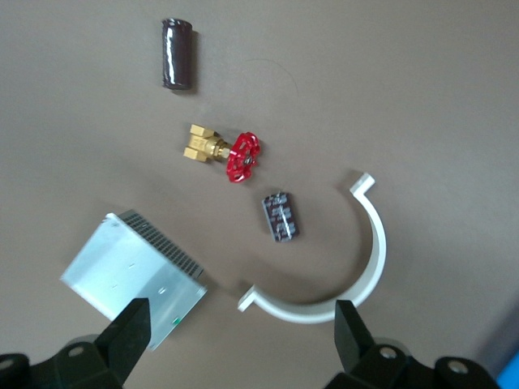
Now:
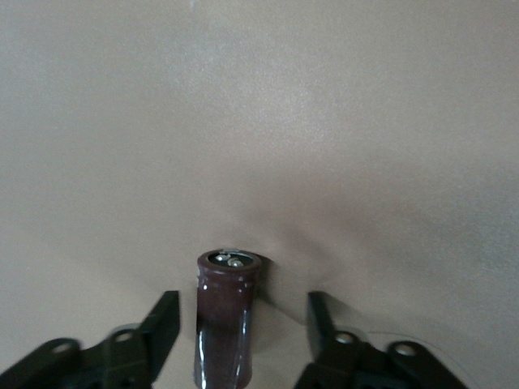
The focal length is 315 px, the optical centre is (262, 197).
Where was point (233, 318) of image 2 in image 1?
[179, 43]
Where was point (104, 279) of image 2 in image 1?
[105, 60]
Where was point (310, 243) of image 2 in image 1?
[214, 19]
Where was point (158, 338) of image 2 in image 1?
on the gripper
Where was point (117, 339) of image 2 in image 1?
on the gripper
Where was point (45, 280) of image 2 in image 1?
[66, 68]
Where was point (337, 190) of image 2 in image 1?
out of view
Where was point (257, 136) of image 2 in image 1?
out of view
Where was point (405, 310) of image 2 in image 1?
[258, 45]
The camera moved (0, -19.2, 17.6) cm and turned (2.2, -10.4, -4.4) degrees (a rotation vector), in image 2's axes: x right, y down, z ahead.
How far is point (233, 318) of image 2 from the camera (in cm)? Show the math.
Match in image 1: (179, 43)
Lens distortion: small
Corrected for the turn = (179, 43) rotated by (-2.2, 10.4, 4.4) degrees = (250, 58)
Parallax in y = 58 − 318 = -260 px
Pixels from centre = 58 − 197 = -139 px
Depth = (focal length × move down − pixels from centre × move ahead) ÷ parallax = (315 × (-19.2) − (-139) × 17.6) ÷ (-260) = (-6048 − (-2446.4)) ÷ (-260) = -3601.6 ÷ (-260) = 13.9 cm
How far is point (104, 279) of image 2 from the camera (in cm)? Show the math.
Match in image 1: (105, 60)
Lens distortion: small
Corrected for the turn = (105, 60) rotated by (-2.2, 10.4, 4.4) degrees = (182, 74)
Parallax in y = 74 − 279 = -205 px
Pixels from centre = 74 − 197 = -123 px
Depth = (focal length × move down − pixels from centre × move ahead) ÷ parallax = (315 × (-19.2) − (-123) × 17.6) ÷ (-205) = (-6048 − (-2164.8)) ÷ (-205) = -3883.2 ÷ (-205) = 18.9 cm
